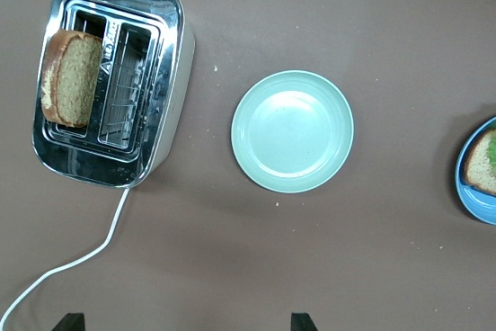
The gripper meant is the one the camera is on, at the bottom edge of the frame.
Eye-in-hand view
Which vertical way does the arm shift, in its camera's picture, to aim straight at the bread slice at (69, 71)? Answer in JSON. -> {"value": "up"}
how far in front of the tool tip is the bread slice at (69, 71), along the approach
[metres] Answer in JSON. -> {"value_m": 0.223}
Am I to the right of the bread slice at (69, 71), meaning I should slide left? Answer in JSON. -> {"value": true}
